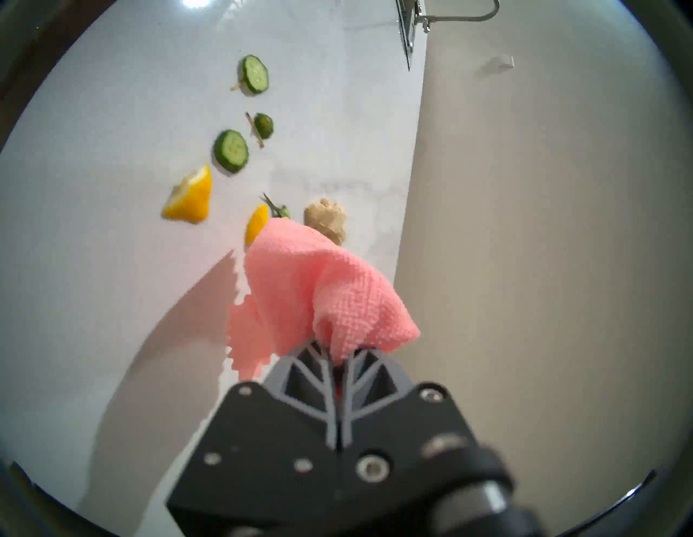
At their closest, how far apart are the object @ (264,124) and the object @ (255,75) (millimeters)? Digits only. 16
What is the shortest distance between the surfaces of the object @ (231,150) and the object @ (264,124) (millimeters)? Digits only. 28
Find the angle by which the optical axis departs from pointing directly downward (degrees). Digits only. 70
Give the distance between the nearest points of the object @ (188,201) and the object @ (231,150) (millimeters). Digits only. 13
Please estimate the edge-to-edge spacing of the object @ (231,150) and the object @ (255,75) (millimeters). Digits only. 40
